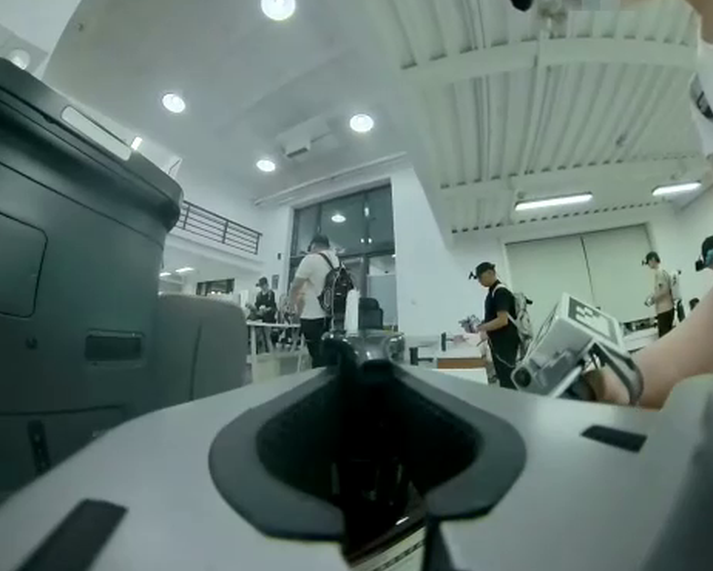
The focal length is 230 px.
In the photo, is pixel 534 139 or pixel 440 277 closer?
pixel 534 139

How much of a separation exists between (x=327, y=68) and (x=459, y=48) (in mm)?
2923

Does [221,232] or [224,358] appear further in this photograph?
[221,232]

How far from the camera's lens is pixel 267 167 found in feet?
16.466

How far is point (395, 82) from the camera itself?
1147mm

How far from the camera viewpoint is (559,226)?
3.464 metres

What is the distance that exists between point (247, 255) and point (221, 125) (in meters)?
3.275

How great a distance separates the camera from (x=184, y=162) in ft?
13.438

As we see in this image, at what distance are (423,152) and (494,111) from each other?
0.735 metres

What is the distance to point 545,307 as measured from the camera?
3559mm

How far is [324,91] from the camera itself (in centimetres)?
324.6

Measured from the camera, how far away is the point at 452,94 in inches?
54.22

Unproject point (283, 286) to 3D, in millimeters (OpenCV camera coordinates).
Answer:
(-1905, 39, 5920)

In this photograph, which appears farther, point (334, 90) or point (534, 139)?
point (334, 90)

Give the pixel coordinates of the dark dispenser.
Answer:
(366, 385)

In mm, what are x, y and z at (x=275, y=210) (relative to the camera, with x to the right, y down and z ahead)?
(-2336, -2112, 6225)

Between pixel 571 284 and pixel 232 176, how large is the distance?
801.0cm

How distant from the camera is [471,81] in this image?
1217mm
